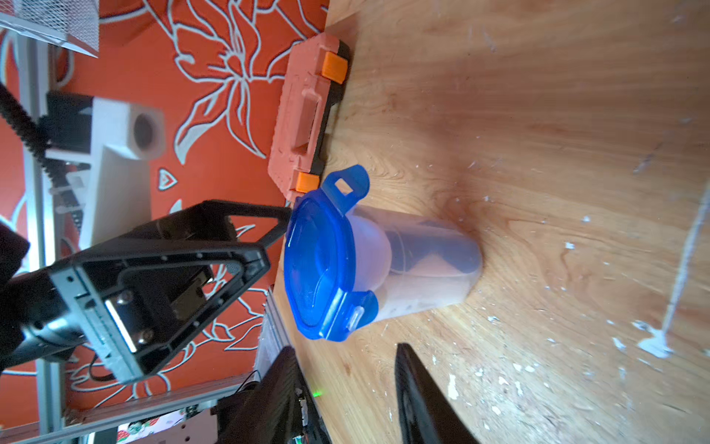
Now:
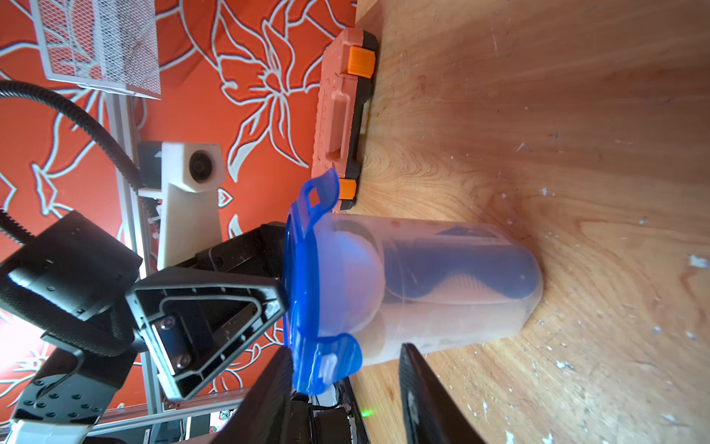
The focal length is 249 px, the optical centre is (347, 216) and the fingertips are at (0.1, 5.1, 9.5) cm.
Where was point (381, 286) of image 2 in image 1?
[389, 259]
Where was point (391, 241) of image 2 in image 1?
[393, 227]
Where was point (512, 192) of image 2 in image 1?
[464, 197]
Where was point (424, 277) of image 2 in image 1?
[415, 254]
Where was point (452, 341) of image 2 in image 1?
[424, 304]
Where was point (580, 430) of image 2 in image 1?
[500, 360]
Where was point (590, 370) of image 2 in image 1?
[508, 319]
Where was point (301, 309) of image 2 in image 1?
[344, 270]
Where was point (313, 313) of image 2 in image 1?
[351, 274]
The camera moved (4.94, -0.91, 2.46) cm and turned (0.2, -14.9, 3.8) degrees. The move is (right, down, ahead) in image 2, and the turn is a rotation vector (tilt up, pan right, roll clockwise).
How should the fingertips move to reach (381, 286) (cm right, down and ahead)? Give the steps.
In image 1: (389, 259)
Lens distortion: small
Corrected for the turn = (389, 259) rotated by (-0.2, 14.9, -3.8) degrees = (464, 258)
Disparity in x = 464 − 381 = 83 px
Pixels from centre = 464 − 347 = 117 px
Depth = (focal length × move right − pixels from centre × move ahead) ÷ disparity = (249 × 4.94 − 117 × 2.46) ÷ 83 = (1230.06 − 287.82) ÷ 83 = 942.24 ÷ 83 = 11.4 cm
Right of the camera ≈ 1.5 cm
Down from the camera ≈ 3.0 cm
From the fingertips = (right, down, depth) − fingertips = (1.5, 3.0, 11.4) − (0.1, 5.1, 9.5) = (1.4, -2.1, 1.9) cm
Is that point where the fingertips would close? no
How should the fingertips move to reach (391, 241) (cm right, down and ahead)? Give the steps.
In image 1: (393, 227)
Lens distortion: small
Corrected for the turn = (393, 227) rotated by (-0.2, 14.9, -3.8) degrees = (466, 223)
Disparity in x = 466 − 391 = 75 px
Pixels from centre = 466 − 347 = 119 px
Depth = (focal length × move right − pixels from centre × move ahead) ÷ disparity = (249 × 4.94 − 119 × 2.46) ÷ 75 = (1230.06 − 292.74) ÷ 75 = 937.32 ÷ 75 = 12.5 cm
Right of the camera = (x − centre x) × depth ÷ focal length = (391 − 347) × 12.5 ÷ 249 = 2.2 cm
Down from the camera = (y − centre y) × depth ÷ focal length = (241 − 216) × 12.5 ÷ 249 = 1.3 cm
From the fingertips = (right, down, depth) − fingertips = (2.2, 1.3, 12.5) − (0.1, 5.1, 9.5) = (2.1, -3.8, 3.0) cm
Is that point where the fingertips would close? no
